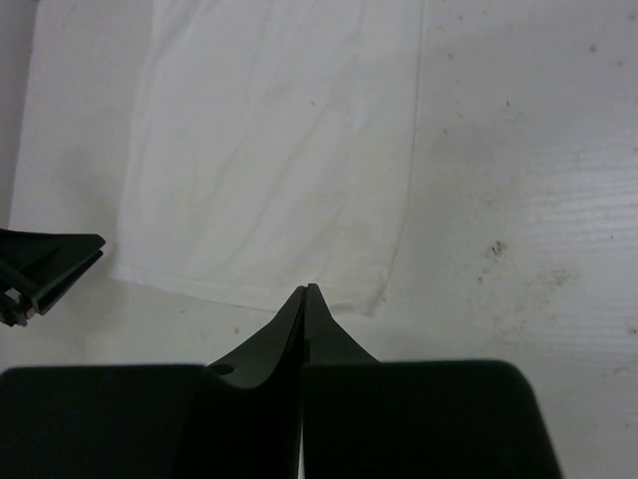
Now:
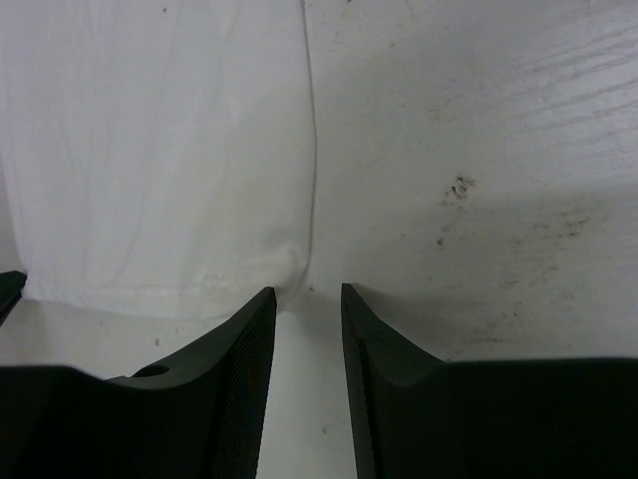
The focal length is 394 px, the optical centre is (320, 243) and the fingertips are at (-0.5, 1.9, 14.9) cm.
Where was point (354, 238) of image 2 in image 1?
[423, 269]
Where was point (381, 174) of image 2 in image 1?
[448, 233]
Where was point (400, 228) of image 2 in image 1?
[455, 267]
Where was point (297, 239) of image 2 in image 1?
[382, 266]
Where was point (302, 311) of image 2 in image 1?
[376, 316]
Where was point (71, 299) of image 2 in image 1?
[161, 285]
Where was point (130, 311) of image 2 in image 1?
[218, 302]
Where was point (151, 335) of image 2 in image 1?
[232, 323]
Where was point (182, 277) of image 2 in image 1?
[281, 281]
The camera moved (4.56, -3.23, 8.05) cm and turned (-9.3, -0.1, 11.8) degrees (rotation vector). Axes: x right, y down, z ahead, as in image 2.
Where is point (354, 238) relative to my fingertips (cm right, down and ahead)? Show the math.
In image 1: (423, 269)
Lens distortion: small
Corrected for the turn = (423, 269) rotated by (9.3, 0.1, -11.8) degrees = (421, 183)
Shift in x = 421 - 354 = 67 px
Pixels from centre = 421 - 320 = 101 px
Depth = (focal length · move right - pixels from centre · move ahead) / shift = (394 · 4.56 - 101 · 8.05) / 67 = (1796.64 - 813.05) / 67 = 983.59 / 67 = 14.7 cm
Right of the camera = (x - centre x) · depth / focal length = (354 - 320) · 14.7 / 394 = 1.3 cm
Down from the camera = (y - centre y) · depth / focal length = (238 - 243) · 14.7 / 394 = -0.2 cm
From the fingertips = (right, down, depth) - fingertips = (1.3, -0.2, 14.7) - (-0.5, 1.9, 14.9) = (1.8, -2.1, -0.2) cm
Is that point where the fingertips would close? maybe
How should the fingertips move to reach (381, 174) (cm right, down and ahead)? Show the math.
In image 1: (448, 233)
Lens distortion: small
Corrected for the turn = (448, 233) rotated by (9.3, 0.1, -11.8) degrees = (440, 142)
Shift in x = 440 - 381 = 59 px
Pixels from centre = 440 - 320 = 120 px
Depth = (focal length · move right - pixels from centre · move ahead) / shift = (394 · 4.56 - 120 · 8.05) / 59 = (1796.64 - 966) / 59 = 830.64 / 59 = 14.1 cm
Right of the camera = (x - centre x) · depth / focal length = (381 - 320) · 14.1 / 394 = 2.2 cm
Down from the camera = (y - centre y) · depth / focal length = (174 - 243) · 14.1 / 394 = -2.5 cm
From the fingertips = (right, down, depth) - fingertips = (2.2, -2.5, 14.1) - (-0.5, 1.9, 14.9) = (2.7, -4.4, -0.8) cm
Is that point where the fingertips would close? no
